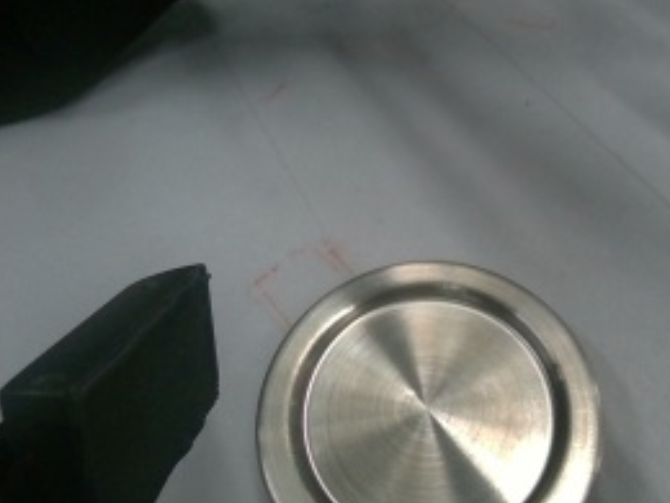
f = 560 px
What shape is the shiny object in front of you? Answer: It is round.
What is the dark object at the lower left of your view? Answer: It looks like one of your gripper's fingers.
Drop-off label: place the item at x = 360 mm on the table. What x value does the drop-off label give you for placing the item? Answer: The label gives an x value of 360 mm.
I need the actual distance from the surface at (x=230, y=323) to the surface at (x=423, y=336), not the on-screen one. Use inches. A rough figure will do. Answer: My estimate is 2 in.
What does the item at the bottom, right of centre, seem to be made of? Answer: It seems to be made of metal, probably stainless steel.
